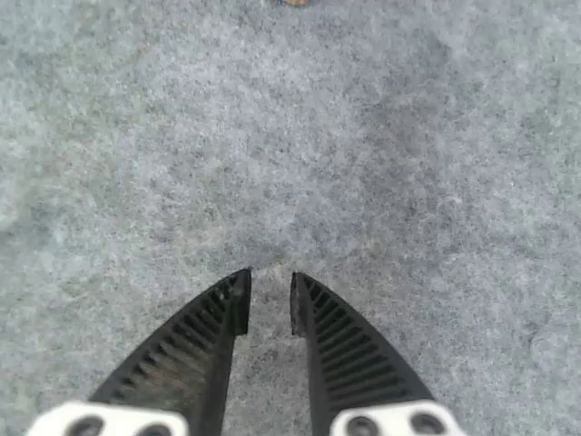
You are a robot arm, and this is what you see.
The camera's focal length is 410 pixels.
measured depth of the surface at (400,311) (inches): 5.9
far object the surface at (97,89) vs the surface at (461,50): surface at (461,50)
the surface at (502,163) camera depth (inches): 6.5
nearer the camera, the surface at (417,201) or the surface at (51,207): surface at (51,207)
depth reading for the surface at (452,366) (inches): 5.9
the surface at (97,89) distance from the surface at (452,366) (inches): 6.2
